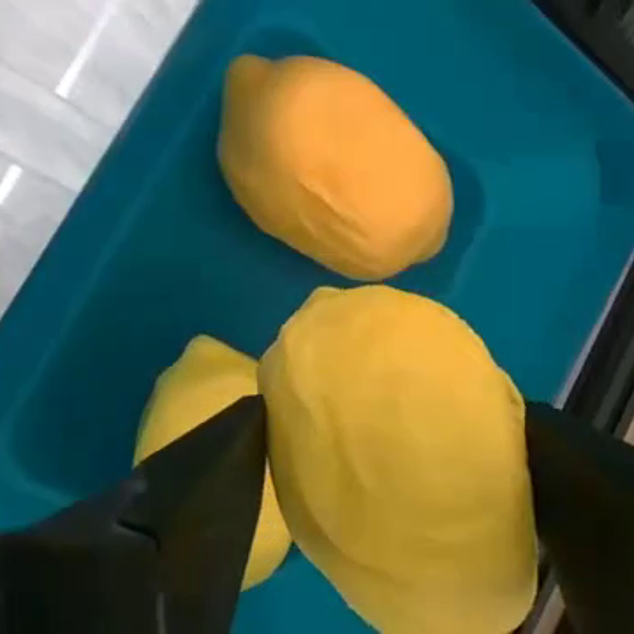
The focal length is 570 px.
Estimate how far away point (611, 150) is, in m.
0.161
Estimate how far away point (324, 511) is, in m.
0.091
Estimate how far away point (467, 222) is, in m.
0.204
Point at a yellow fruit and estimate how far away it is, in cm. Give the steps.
Location: (393, 448)
Endpoints: (271, 473), (526, 450)
Apparent size = √((526 - 271)² + (473 - 450)²) = 256 px
Physical size ≈ 4.2 cm
Distance from the camera = focal length · physical size / apparent size = 570 · 4.2 / 256 = 9.4 cm
